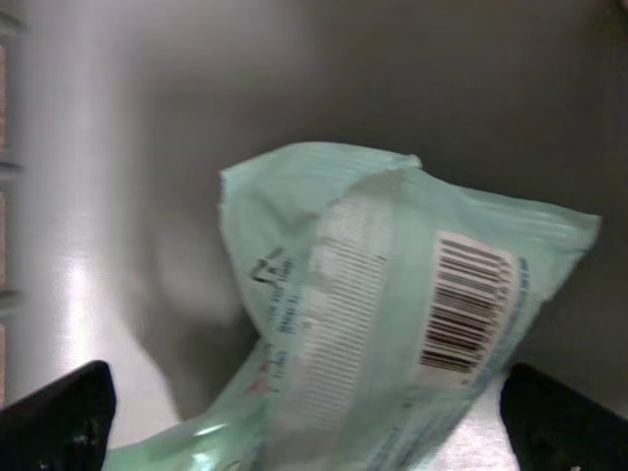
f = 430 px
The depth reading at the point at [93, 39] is eleven centimetres.
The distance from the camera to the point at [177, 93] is eleven centimetres.
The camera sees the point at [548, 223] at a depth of nine centimetres.
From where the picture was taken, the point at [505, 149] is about ten centimetres away.
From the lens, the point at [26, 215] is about eleven centimetres away.
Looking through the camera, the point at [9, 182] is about eleven centimetres away.
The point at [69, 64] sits eleven centimetres from the camera.
